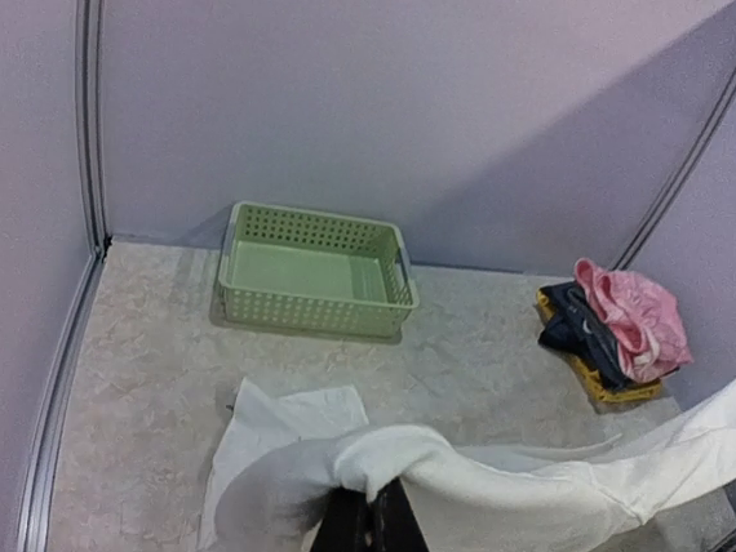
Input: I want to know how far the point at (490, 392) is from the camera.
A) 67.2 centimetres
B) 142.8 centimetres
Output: A)
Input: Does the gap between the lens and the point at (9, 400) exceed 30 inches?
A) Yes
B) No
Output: B)
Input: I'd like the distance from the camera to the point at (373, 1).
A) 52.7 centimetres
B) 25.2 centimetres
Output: A)
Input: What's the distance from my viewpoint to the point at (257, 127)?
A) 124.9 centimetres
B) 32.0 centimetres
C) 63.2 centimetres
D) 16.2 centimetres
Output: C)
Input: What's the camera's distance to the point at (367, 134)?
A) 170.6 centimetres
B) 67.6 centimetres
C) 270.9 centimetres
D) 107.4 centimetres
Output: B)
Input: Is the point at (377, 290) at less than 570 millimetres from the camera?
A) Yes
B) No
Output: B)
